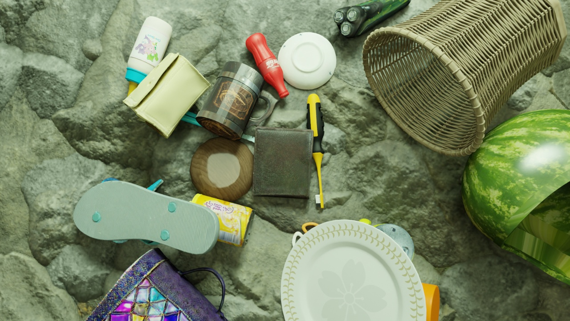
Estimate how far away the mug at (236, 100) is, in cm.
68.6
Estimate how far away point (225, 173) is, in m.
0.686
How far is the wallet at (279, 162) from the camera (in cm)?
68.9
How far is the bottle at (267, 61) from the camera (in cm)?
71.0
